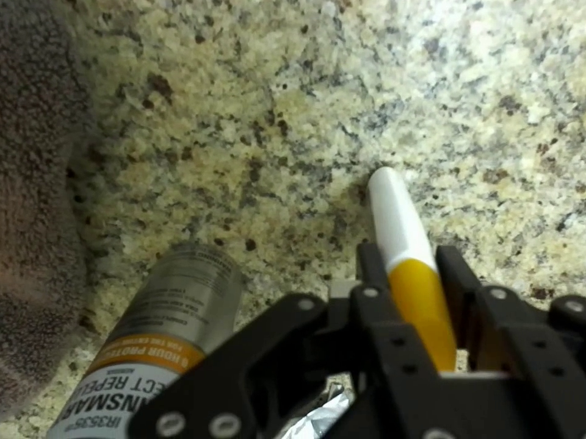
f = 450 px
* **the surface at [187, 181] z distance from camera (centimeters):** 23.7
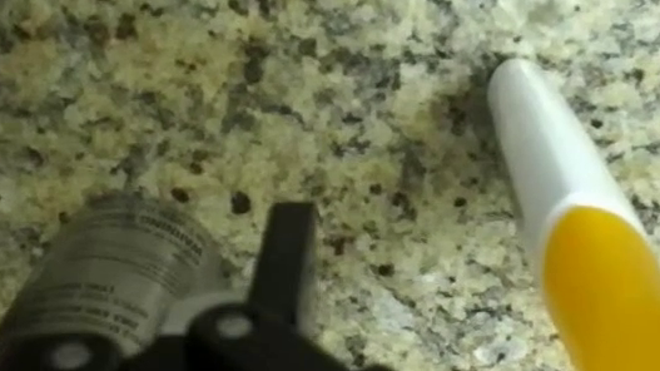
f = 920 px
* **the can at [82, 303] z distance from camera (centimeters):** 22.4
